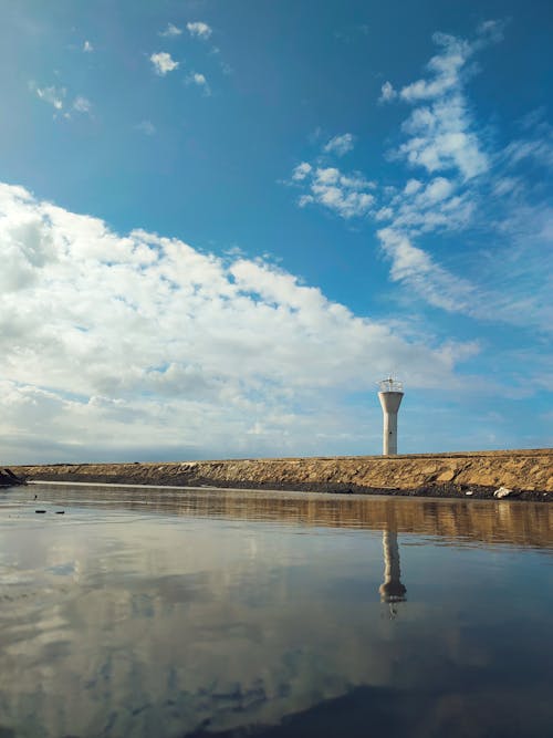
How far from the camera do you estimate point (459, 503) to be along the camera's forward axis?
28375mm

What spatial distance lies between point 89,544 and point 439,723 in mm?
8296

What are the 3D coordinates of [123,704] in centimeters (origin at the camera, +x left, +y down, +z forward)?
(94, 206, 304)

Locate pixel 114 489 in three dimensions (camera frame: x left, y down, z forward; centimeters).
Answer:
(1374, 1023, 4178)

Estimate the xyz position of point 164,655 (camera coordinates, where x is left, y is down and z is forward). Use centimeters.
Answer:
(87, 222, 382)

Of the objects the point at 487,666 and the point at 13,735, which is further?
the point at 487,666

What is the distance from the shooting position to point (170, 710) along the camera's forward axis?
296 cm

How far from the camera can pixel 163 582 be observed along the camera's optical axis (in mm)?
6422

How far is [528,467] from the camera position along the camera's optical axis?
36594 mm

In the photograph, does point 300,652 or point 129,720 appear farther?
point 300,652

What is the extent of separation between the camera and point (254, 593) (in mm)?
5938

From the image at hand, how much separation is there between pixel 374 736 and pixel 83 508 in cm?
1884

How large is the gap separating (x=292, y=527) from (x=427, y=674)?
1051 centimetres

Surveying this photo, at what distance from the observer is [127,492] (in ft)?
118

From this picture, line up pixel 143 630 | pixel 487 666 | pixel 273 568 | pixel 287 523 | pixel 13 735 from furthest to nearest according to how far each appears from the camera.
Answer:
1. pixel 287 523
2. pixel 273 568
3. pixel 143 630
4. pixel 487 666
5. pixel 13 735

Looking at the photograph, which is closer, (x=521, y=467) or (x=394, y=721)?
(x=394, y=721)

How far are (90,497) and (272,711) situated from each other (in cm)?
2772

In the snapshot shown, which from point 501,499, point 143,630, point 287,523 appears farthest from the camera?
point 501,499

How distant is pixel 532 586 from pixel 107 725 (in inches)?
226

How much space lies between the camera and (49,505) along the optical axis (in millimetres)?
21016

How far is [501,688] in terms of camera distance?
3.38 m

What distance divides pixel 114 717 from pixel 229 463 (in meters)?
64.4

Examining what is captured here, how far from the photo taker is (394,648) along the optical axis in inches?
160
